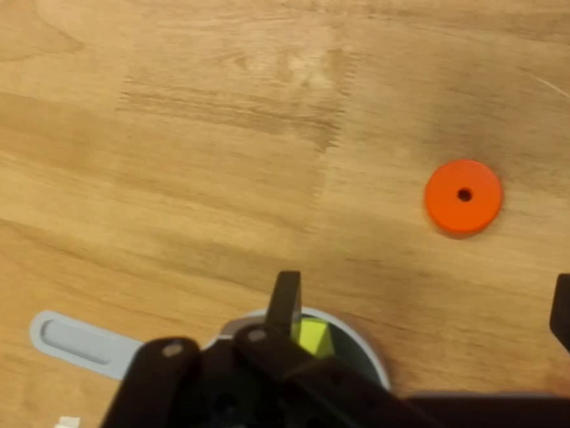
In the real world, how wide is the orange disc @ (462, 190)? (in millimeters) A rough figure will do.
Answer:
The orange disc @ (462, 190) measures 37 mm across.
